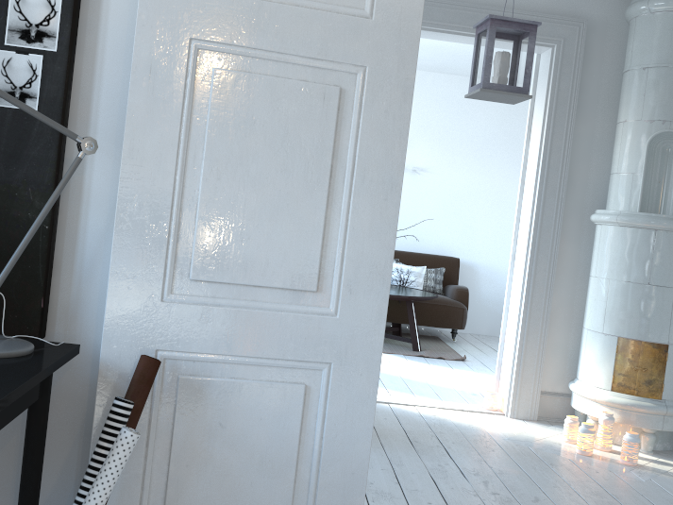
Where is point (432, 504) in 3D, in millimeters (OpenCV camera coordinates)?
(394, 1033, 3438)

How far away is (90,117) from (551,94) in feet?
12.2

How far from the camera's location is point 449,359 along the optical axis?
730 centimetres

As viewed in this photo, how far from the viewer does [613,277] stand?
4.82m

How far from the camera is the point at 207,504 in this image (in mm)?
1984

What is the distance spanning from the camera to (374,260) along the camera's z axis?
6.68ft

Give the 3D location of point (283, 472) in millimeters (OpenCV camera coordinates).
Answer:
(-127, 530, 2020)

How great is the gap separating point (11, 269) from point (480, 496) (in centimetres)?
237

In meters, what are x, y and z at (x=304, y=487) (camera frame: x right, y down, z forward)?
(-0.08, 0.57, 2.04)

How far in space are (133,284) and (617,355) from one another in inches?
141

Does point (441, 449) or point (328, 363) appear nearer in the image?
point (328, 363)

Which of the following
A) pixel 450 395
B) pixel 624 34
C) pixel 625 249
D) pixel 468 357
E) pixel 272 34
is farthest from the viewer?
pixel 468 357

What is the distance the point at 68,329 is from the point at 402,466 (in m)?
2.23

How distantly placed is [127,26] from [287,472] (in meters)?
1.15

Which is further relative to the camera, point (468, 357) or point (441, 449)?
point (468, 357)

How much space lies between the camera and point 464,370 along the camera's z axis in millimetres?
6831

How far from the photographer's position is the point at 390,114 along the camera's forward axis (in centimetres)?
202

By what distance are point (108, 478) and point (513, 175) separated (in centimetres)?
804

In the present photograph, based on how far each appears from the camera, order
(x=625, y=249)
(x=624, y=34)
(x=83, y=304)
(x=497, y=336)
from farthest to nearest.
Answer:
(x=497, y=336), (x=624, y=34), (x=625, y=249), (x=83, y=304)

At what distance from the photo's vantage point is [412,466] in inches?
155

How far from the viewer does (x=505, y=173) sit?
9242mm

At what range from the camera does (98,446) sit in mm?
1768
